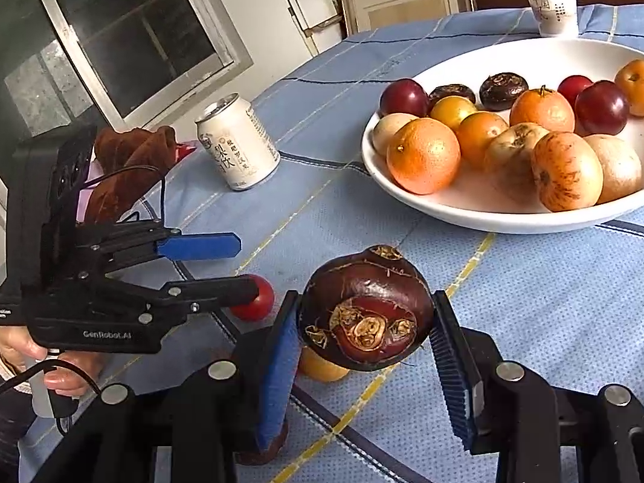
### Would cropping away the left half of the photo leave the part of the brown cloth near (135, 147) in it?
no

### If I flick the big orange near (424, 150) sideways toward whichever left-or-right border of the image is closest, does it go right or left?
right

